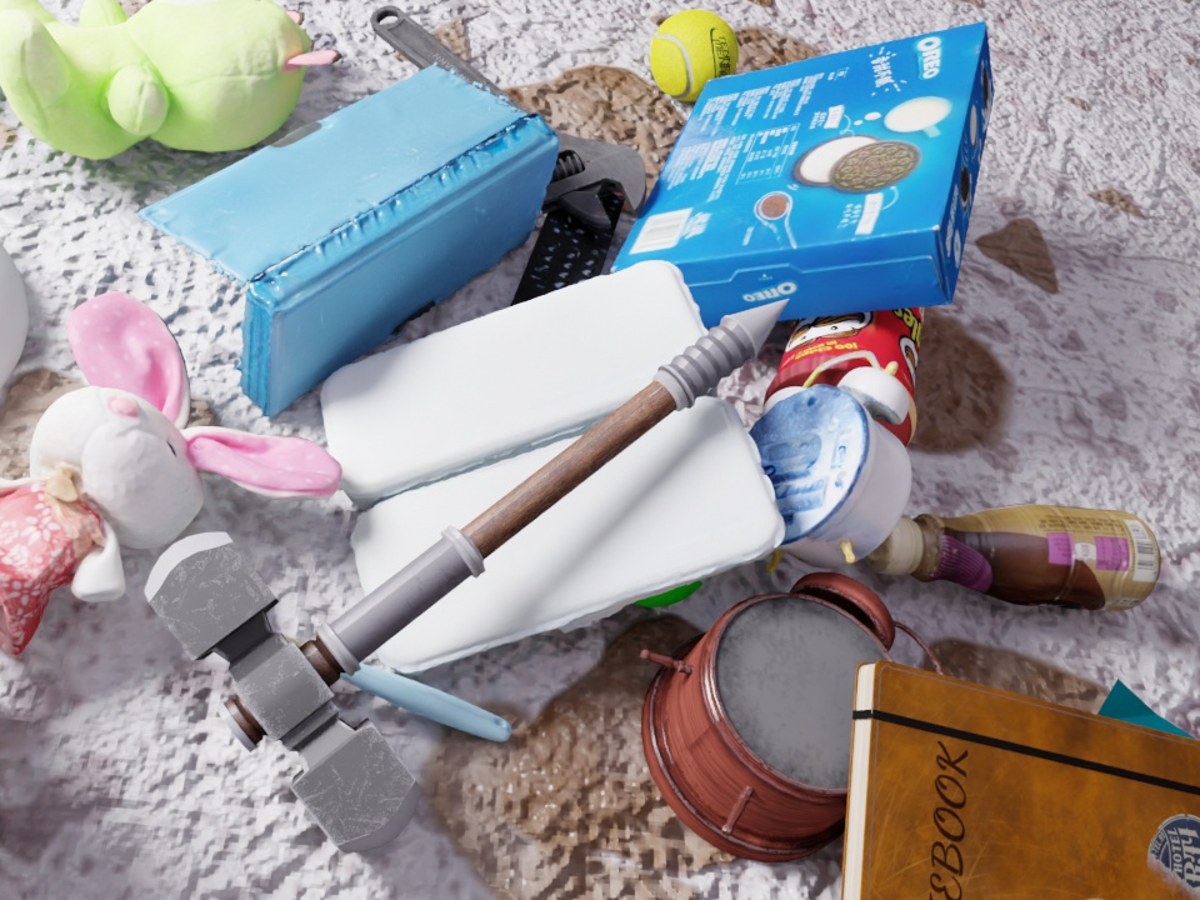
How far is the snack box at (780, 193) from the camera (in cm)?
73.0
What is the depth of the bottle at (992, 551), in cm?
65.6
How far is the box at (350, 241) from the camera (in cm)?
65.9
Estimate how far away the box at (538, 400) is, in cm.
57.8
